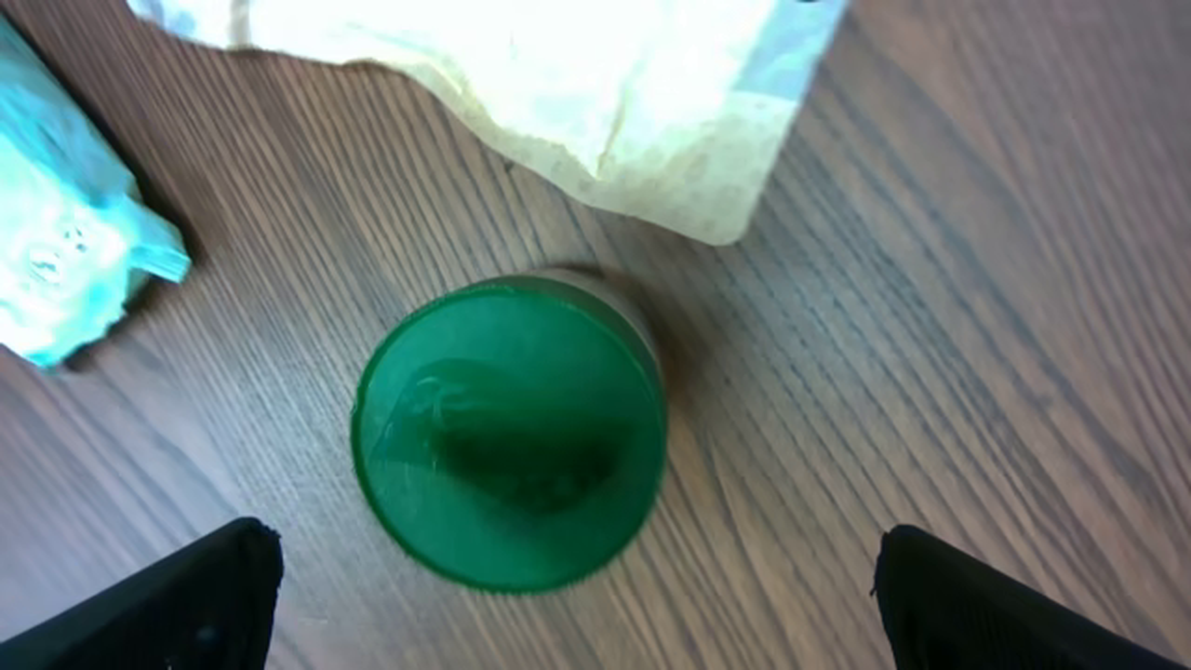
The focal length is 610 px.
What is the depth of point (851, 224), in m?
0.192
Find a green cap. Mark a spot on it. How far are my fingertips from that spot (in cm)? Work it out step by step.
Where the fingertips would meet: at (589, 554), depth ≈ 9.5 cm
Green cap: at (510, 410), depth ≈ 12.4 cm
Ahead = object depth - fingertip depth = 12.4 - 9.5 = 2.9 cm
Right of the fingertips ≈ -1.6 cm
Down from the fingertips ≈ -1.9 cm
Straight-line distance = sqrt(ahead^2 + right^2 + down^2) = sqrt(2.9^2 + (-1.6)^2 + (-1.9)^2) = 3.8 cm
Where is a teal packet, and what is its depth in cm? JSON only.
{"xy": [88, 242], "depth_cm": 19.1}
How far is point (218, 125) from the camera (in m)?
0.208
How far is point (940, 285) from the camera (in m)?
0.191
